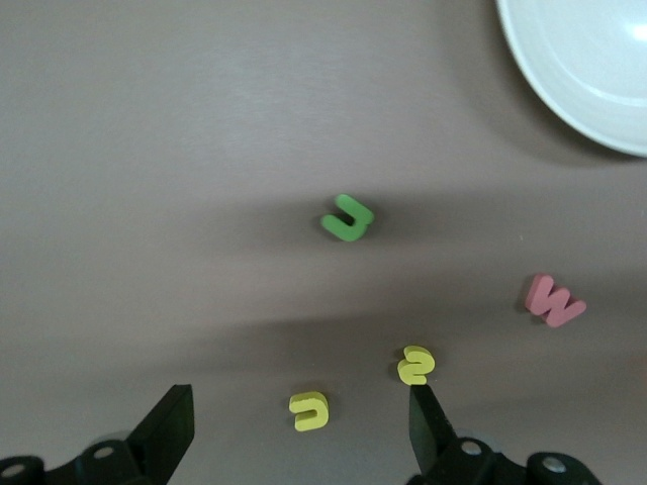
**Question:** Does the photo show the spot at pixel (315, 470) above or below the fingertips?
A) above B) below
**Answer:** B) below

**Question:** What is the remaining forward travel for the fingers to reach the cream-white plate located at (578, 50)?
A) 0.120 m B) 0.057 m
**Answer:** B) 0.057 m

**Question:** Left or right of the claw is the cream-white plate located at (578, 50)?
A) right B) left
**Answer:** A) right

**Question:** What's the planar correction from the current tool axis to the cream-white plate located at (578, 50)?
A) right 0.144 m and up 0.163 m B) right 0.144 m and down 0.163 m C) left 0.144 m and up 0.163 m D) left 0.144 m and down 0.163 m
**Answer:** A) right 0.144 m and up 0.163 m

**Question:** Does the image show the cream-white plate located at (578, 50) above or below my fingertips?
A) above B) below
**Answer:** A) above

